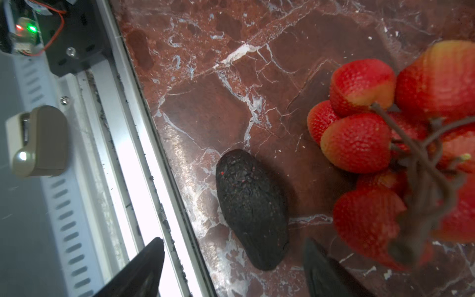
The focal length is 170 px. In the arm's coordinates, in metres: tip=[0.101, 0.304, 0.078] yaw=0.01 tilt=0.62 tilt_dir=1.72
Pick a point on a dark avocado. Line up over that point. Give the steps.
Dark avocado: pixel (251, 208)
Spot straight below the gripper: (233, 229)
Gap right in the picture ≈ 0.013 m
Gap up in the picture ≈ 0.016 m
Picture right, in the arm's axes = (cos(yaw), sin(yaw)) = (cos(0.01), sin(0.01)) = (1.000, 0.010)
Picture up, in the arm's axes = (-sin(yaw), cos(yaw)) = (-0.010, 1.000)
Move = gap right × picture right + gap up × picture up = 0.013 × (1.000, 0.010) + 0.016 × (-0.010, 1.000) = (0.013, 0.016) m
New position = tip + move = (0.101, 0.304) + (0.013, 0.016) = (0.114, 0.320) m
Distance to move = √(0.013² + 0.016²) = 0.021 m
Already lined up (within 0.02 m)? 0.021 ≥ 0.02, so no
